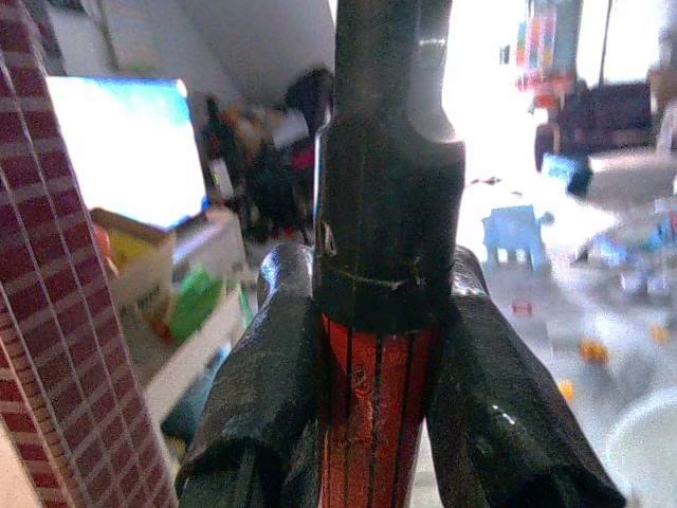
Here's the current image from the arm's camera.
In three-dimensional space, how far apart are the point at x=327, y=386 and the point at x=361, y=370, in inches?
Straight line: 0.3 in.
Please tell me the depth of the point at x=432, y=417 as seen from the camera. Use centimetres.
Roughly 8.3 cm from the viewpoint.
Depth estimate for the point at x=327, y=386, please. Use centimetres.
Depth: 7.5 cm.
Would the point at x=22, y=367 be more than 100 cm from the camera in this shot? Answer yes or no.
No.
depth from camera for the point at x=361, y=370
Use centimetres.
7.1 cm from the camera.
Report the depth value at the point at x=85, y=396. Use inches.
Somewhere near 22.4 in.
